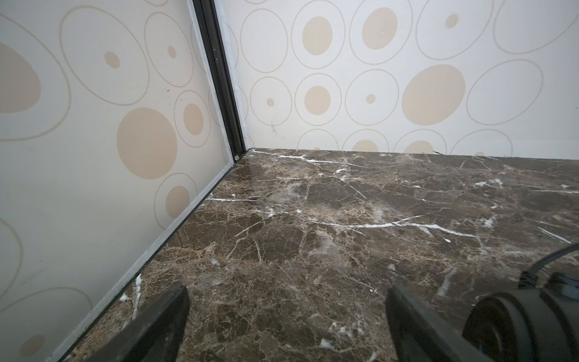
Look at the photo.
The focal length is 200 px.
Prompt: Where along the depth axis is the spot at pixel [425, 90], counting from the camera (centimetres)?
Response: Approximately 39.2 centimetres.

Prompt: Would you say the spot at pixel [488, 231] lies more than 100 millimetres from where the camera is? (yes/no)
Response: Yes.

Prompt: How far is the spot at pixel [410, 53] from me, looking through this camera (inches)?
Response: Approximately 14.6 inches.

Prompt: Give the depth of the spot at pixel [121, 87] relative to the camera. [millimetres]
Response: Approximately 278 millimetres.

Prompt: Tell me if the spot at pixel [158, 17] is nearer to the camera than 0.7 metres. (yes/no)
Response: Yes.

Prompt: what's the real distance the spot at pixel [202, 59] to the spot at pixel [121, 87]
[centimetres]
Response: Approximately 19.6 centimetres.

